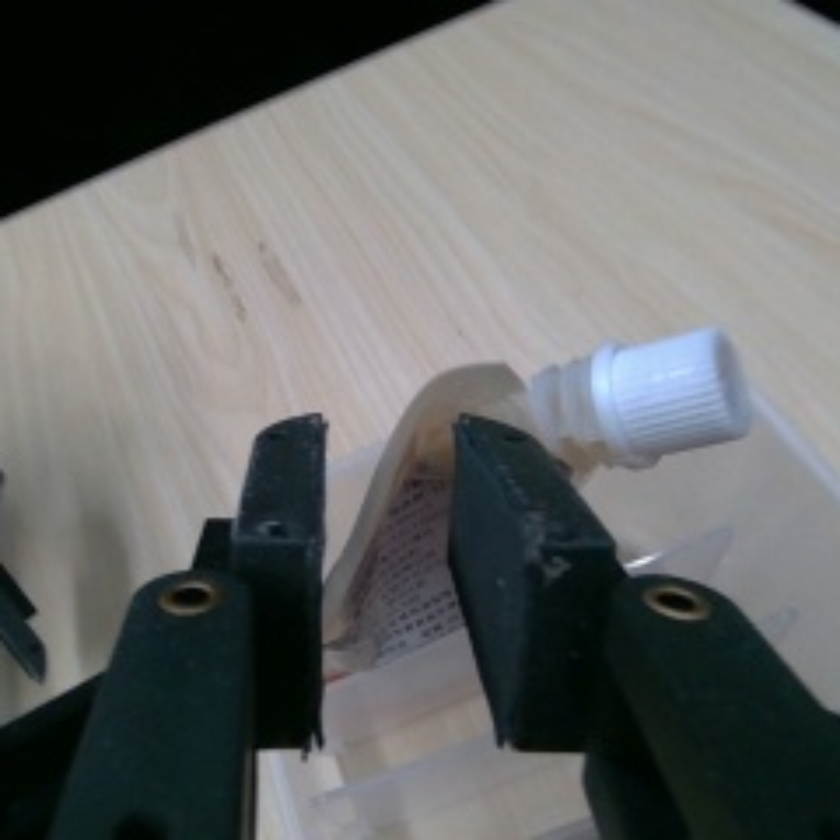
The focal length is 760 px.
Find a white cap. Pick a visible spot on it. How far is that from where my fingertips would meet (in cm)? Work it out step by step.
Where the fingertips would meet: pixel (373, 478), depth ~ 11.2 cm
White cap: pixel (666, 386), depth ~ 10.7 cm
Ahead = object depth - fingertip depth = 10.7 - 11.2 = -0.5 cm
Right of the fingertips ~ 4.1 cm
Down from the fingertips ~ -1.3 cm
Straight-line distance = sqrt(ahead**2 + right**2 + down**2) = sqrt((-0.5)**2 + 4.1**2 + (-1.3)**2) = 4.3 cm
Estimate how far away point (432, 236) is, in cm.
36.5
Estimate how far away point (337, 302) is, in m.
0.353
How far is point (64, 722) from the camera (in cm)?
6.6
